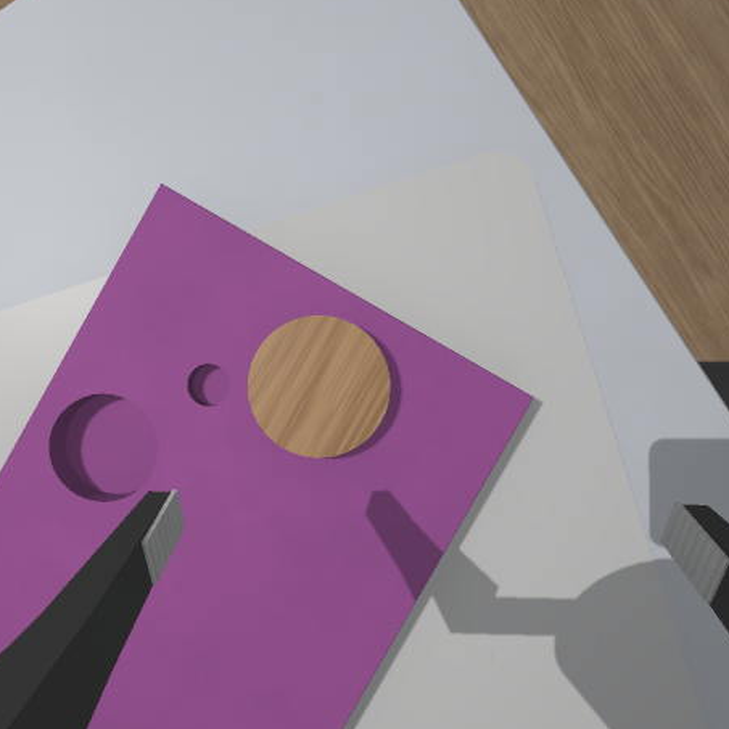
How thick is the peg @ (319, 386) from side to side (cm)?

Around 5.3 centimeters.

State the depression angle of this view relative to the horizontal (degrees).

Around 87°.

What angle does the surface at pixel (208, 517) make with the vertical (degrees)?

Around 90°.

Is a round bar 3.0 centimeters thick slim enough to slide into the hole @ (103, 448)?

Yes.

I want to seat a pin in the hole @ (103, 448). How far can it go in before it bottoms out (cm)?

Around 1.1 centimeters.

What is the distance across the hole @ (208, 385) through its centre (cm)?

Around 1.7 centimeters.

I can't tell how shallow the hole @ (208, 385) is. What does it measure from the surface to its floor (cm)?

Around 0.7 centimeters.

